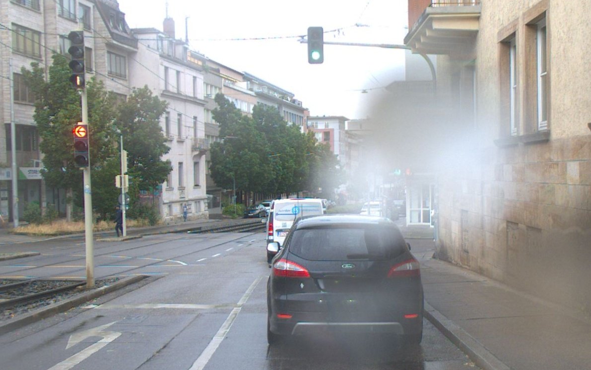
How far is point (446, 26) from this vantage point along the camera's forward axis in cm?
1681

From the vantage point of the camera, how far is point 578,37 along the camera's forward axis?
10.7m

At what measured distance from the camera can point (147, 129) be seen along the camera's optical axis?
2419 inches

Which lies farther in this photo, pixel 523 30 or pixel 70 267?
pixel 70 267

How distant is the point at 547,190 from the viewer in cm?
1223

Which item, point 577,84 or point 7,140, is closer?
point 577,84

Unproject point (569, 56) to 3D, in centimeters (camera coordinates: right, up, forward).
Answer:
(383, 172, 1110)

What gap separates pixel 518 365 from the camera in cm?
737

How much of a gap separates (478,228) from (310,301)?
9734 mm

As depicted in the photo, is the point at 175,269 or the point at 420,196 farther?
the point at 420,196

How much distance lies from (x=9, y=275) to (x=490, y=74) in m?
13.6

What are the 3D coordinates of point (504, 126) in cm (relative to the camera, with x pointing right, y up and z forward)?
(394, 105, 1502)

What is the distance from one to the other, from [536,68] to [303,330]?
7019mm

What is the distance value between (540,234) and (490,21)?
16.4ft

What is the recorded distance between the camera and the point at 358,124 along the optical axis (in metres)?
23.0

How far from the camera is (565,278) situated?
37.3 ft

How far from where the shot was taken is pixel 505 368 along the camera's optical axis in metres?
7.31

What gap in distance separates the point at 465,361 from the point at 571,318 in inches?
92.9

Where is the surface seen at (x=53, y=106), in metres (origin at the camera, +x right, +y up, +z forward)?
(-15.95, 4.93, 54.00)

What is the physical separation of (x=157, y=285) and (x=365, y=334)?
957cm

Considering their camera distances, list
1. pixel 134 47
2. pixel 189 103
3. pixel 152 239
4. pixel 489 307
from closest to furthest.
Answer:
pixel 489 307, pixel 152 239, pixel 134 47, pixel 189 103

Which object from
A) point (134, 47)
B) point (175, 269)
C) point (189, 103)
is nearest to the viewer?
point (175, 269)

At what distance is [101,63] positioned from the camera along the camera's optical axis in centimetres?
6639
